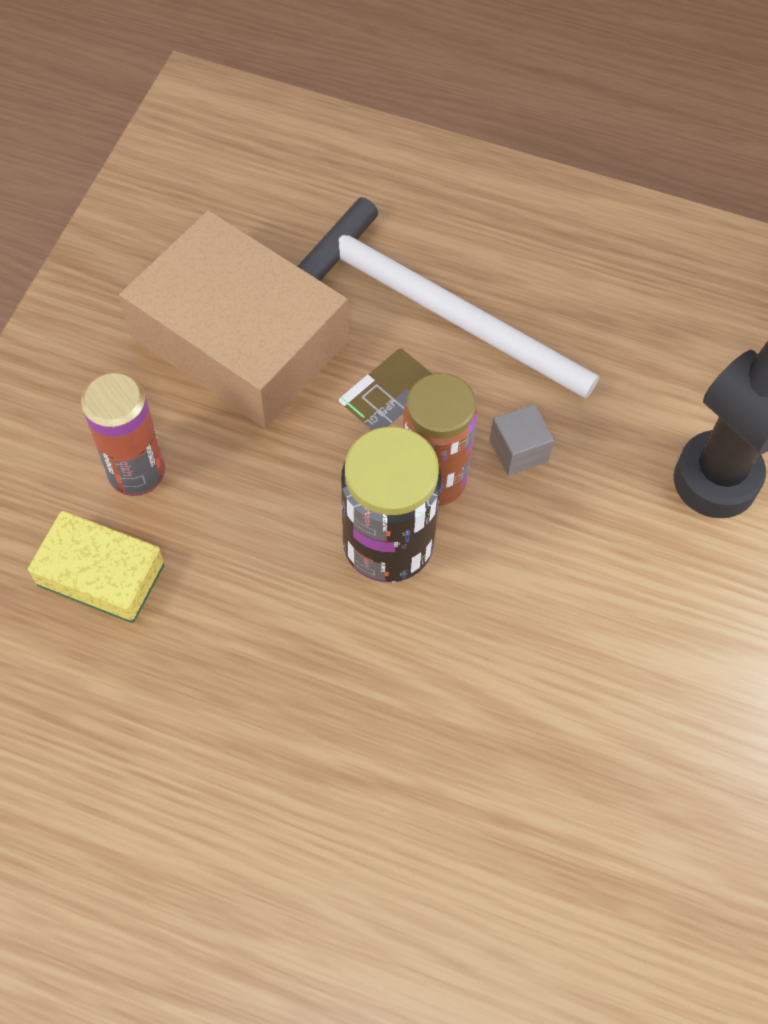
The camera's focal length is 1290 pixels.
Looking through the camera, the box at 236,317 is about 119.2 cm away.
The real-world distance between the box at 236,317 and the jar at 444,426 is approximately 25.1 cm.
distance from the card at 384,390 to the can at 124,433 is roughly 27.4 cm
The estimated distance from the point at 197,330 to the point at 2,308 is 102.3 cm.
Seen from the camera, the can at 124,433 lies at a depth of 108.2 cm.
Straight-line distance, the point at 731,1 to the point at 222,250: 161.8 cm.
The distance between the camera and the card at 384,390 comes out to 124.0 cm.
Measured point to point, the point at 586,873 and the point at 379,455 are 37.5 cm apart.
